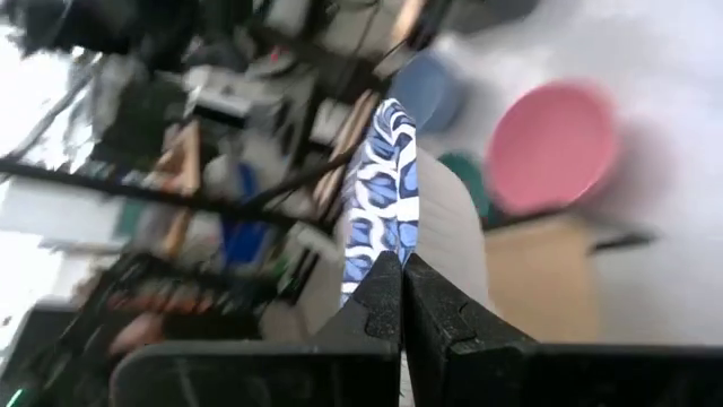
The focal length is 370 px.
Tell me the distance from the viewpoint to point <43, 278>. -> Point <43, 278> sits about 299.1 cm away.
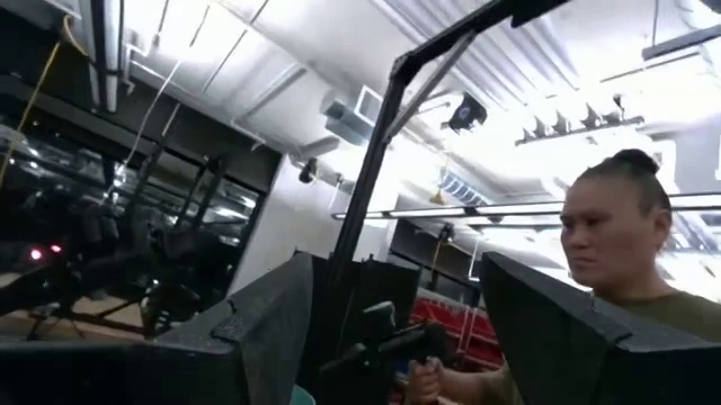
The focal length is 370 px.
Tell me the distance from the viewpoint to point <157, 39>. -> Point <157, 39> sits about 328.6 cm away.
